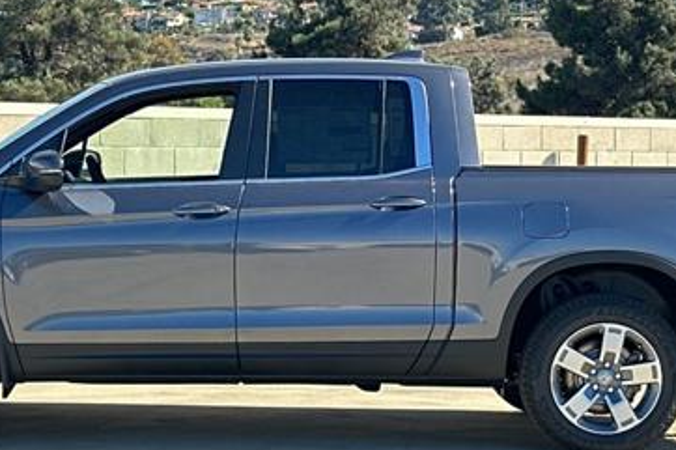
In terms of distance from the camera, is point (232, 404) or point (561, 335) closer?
point (561, 335)

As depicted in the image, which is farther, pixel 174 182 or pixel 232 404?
pixel 232 404

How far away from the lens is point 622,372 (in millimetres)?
7916

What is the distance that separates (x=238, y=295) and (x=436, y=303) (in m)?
1.00

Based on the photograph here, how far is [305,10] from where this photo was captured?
57.5 m

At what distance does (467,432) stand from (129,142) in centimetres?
382

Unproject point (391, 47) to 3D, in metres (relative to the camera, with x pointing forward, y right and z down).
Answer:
(58.40, 2.01, -6.70)

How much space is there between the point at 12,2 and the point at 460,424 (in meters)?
43.8

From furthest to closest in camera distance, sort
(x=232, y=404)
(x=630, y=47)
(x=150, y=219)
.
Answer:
(x=630, y=47) → (x=232, y=404) → (x=150, y=219)

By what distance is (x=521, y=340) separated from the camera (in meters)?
8.16

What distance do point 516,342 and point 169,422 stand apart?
2.12 metres

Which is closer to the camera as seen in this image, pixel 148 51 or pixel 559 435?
pixel 559 435

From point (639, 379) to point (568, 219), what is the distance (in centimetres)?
90

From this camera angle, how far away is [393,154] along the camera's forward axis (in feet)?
26.1

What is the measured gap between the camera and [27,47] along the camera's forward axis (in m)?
50.8

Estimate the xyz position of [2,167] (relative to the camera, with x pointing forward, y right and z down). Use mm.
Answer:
(7874, -1722, -298)

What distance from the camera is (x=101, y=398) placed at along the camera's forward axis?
9.93 m

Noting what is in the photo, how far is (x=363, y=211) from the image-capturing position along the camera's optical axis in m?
7.78

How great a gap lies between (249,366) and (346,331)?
0.54m

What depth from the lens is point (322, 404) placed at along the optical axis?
32.2 feet

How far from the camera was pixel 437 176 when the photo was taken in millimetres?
7883

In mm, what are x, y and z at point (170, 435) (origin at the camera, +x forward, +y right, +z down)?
(8474, -921, 1164)

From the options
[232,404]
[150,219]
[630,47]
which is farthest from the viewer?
[630,47]
